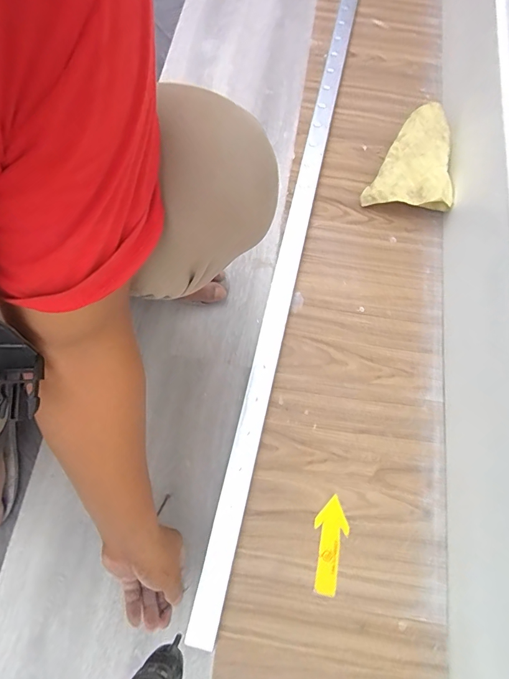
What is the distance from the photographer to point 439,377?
2.021ft

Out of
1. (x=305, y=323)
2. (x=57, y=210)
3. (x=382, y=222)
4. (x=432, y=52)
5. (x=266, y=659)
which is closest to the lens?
(x=57, y=210)

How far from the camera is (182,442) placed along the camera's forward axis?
577 millimetres

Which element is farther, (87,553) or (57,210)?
(87,553)

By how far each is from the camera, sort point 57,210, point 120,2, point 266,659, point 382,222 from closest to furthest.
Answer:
1. point 120,2
2. point 57,210
3. point 266,659
4. point 382,222

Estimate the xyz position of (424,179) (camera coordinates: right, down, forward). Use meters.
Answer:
(0.298, -0.280, 0.668)

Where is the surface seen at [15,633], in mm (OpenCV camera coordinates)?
(-307, 376, 489)

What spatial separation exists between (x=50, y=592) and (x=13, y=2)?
2.032ft

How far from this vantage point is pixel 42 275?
0.21 meters

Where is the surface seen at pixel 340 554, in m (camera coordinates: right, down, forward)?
(0.120, 0.302, 0.536)

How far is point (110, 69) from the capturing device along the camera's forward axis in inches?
5.97

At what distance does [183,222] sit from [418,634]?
593 mm

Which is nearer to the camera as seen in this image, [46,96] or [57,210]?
[46,96]

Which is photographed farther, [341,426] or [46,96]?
[341,426]

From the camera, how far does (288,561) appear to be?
1.745 ft

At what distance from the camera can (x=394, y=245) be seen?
2.281ft

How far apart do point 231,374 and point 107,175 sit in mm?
447

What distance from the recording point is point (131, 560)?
40.8 centimetres

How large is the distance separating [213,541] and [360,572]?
0.21 metres

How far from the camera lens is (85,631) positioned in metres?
0.49

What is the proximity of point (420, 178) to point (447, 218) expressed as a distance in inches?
3.42

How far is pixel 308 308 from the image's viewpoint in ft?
2.14

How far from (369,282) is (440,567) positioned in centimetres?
44.5
